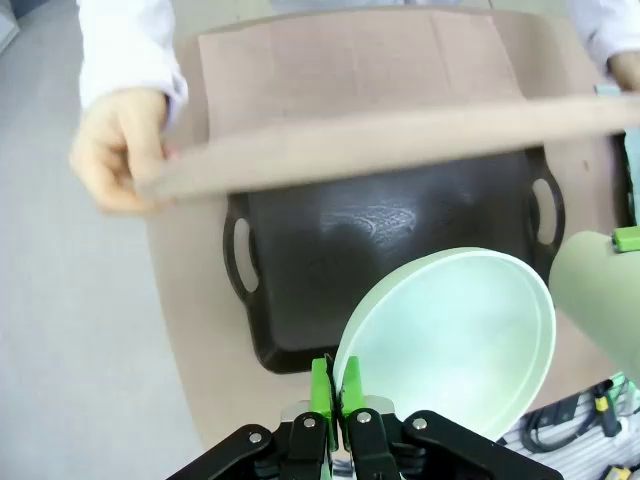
The dark brown tray at column 390, row 251 is at a depth of 45 cm.
The estimated depth of the point at column 7, row 163 from the camera is 112 cm.
Seen from the camera, the point at column 414, row 94 lies further off than the point at column 385, row 328 by about 27 cm.
Looking at the point at column 189, row 334 and the point at column 526, row 365, the one further back is the point at column 189, row 334.
